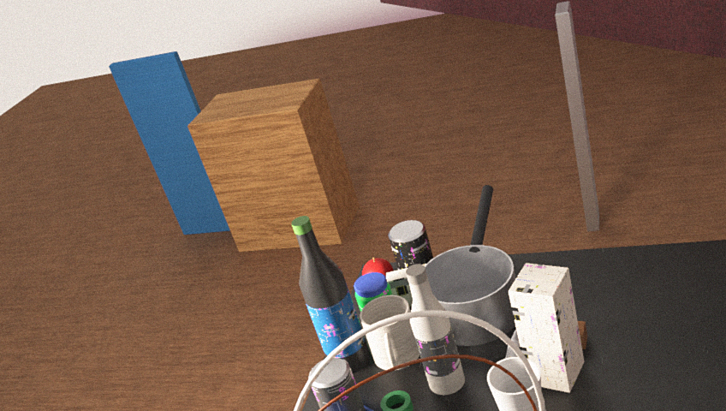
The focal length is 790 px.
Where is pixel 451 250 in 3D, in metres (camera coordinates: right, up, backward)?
(0.164, -0.083, -1.458)

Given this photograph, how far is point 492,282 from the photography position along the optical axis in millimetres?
1476

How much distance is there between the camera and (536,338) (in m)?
1.18

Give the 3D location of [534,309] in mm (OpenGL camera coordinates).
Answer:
(251, -152, -1153)

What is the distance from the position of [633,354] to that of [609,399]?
0.10 m

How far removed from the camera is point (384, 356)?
4.428 feet

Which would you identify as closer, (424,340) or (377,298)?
(424,340)

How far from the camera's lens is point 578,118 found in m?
2.70

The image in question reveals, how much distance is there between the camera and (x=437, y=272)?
1462 millimetres

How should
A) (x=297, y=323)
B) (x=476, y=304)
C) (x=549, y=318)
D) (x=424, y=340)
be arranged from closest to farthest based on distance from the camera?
(x=549, y=318)
(x=424, y=340)
(x=476, y=304)
(x=297, y=323)

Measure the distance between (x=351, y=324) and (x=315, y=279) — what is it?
0.371 ft

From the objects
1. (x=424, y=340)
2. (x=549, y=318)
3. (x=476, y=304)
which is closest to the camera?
(x=549, y=318)

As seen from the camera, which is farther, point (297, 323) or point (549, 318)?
point (297, 323)

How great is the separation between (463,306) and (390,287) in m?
0.20

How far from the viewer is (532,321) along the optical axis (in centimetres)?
116.8

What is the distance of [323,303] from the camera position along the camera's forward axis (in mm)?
1307

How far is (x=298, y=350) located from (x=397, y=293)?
1373mm

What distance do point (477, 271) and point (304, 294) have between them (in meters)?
0.35

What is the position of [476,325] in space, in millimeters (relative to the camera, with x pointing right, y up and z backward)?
(193, -204, -1338)

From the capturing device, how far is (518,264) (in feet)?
5.01

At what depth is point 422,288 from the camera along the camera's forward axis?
1193 millimetres

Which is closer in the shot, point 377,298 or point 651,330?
point 651,330

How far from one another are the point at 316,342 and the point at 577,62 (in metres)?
1.32
